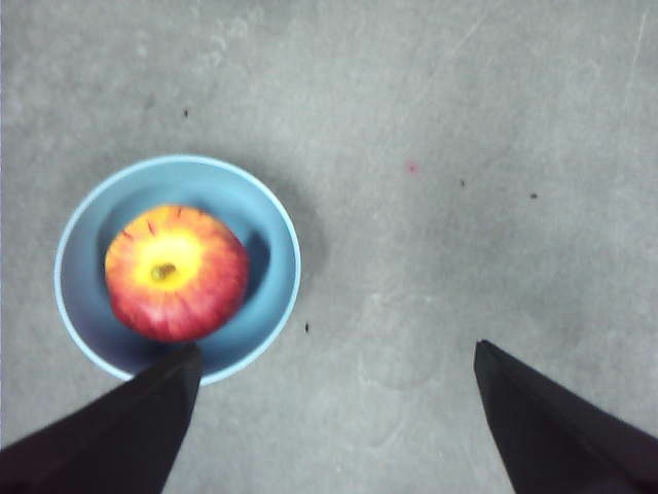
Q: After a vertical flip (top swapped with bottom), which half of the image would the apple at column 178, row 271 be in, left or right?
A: Left
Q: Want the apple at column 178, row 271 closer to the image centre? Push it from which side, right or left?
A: Left
